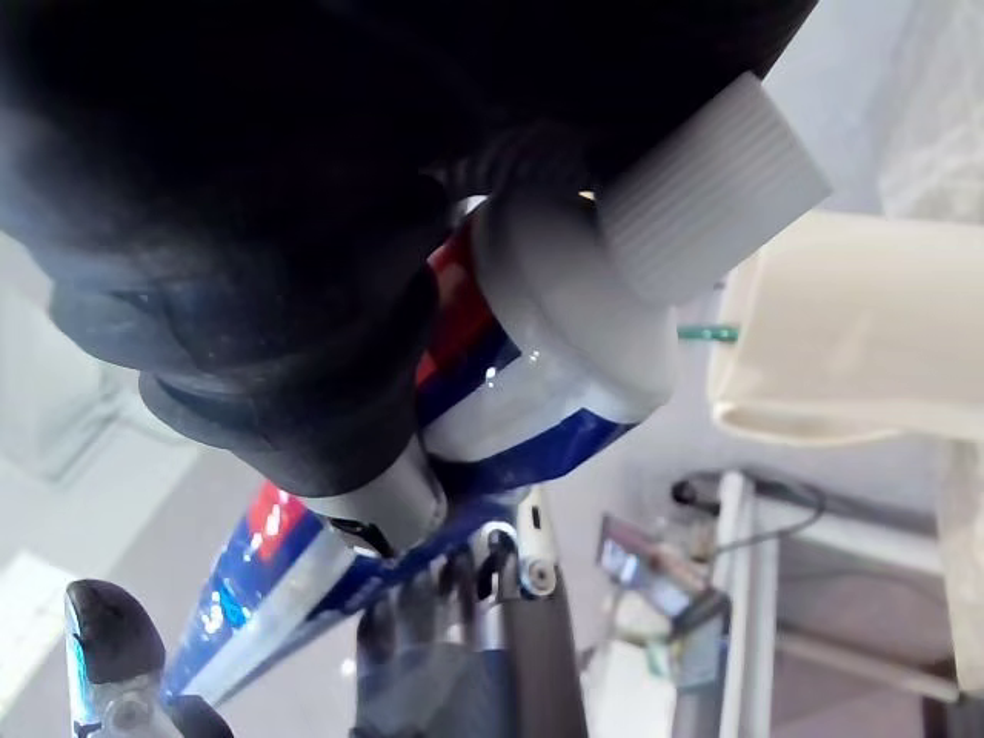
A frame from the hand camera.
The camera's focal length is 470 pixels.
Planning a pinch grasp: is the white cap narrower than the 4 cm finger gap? Yes
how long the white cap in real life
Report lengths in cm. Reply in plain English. I'd put the white cap at 3.2 cm.
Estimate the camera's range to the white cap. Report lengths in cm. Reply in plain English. That's 6.8 cm.
